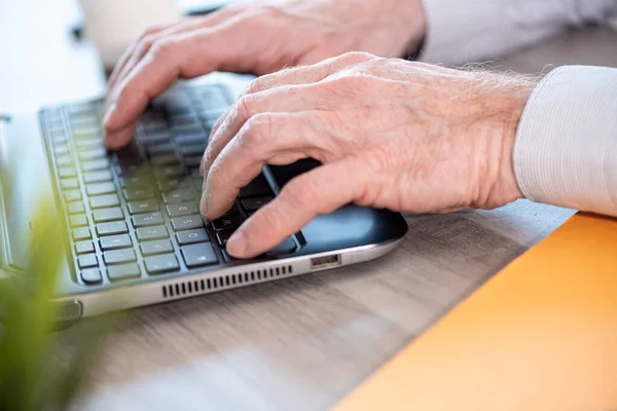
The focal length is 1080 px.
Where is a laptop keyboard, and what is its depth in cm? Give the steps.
Pixel: (144, 189)
Endpoints: (47, 150), (294, 249)
Size in the image = sqrt((294 - 47)^2 + (249 - 150)^2) = 266 px
Physical size: about 12.8 cm
Depth = focal length * physical size / size in the image = 1080 * 12.8 / 266 = 52.0 cm
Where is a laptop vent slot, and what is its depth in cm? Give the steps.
Pixel: (223, 282)
Endpoints: (162, 292), (292, 269)
Size in the image = sqrt((292 - 162)^2 + (292 - 269)^2) = 132 px
Physical size: about 5.5 cm
Depth = focal length * physical size / size in the image = 1080 * 5.5 / 132 = 45.0 cm
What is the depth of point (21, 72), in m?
0.698
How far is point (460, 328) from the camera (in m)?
0.436
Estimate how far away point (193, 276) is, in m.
0.452
